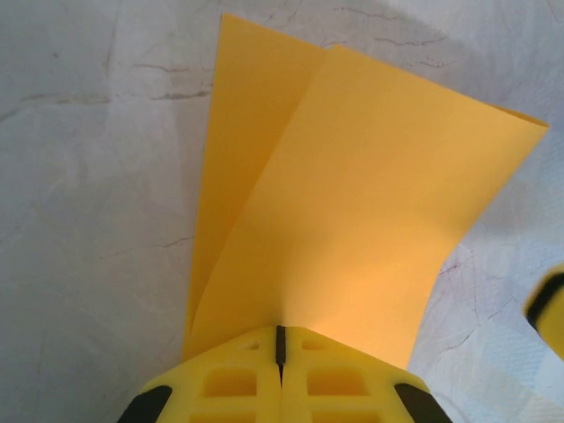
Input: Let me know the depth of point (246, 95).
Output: Approx. 2.7in.
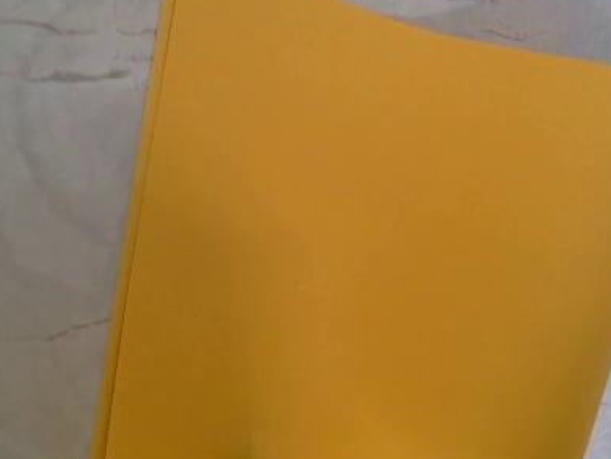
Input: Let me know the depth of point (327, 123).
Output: Approx. 3.3in.
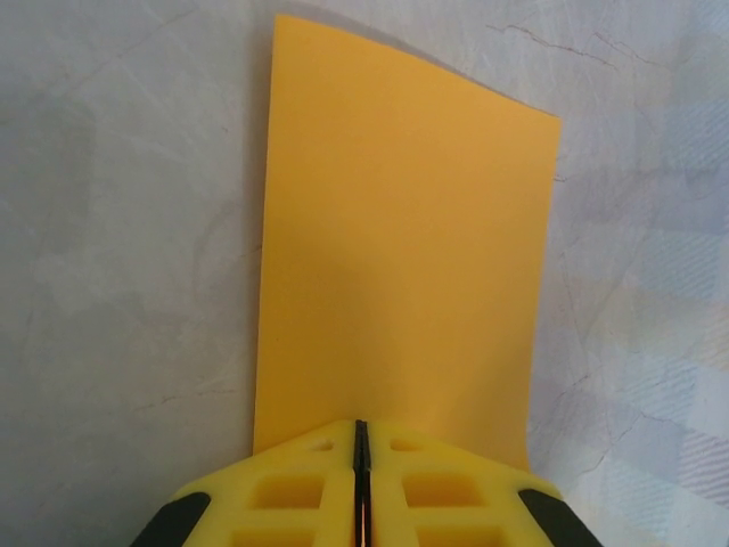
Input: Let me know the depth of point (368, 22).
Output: Approx. 3.2in.
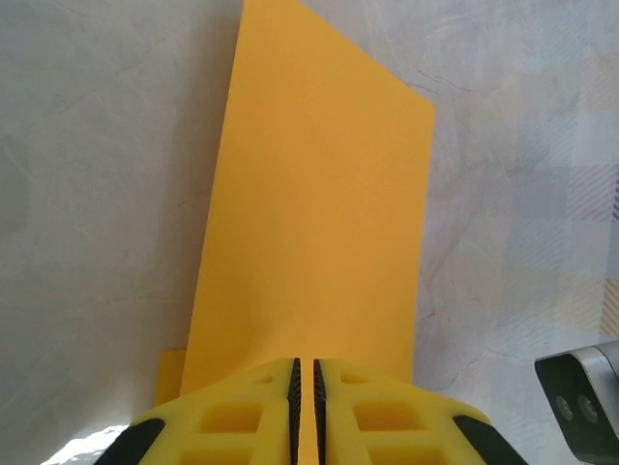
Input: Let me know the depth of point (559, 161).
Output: Approx. 13.0in.
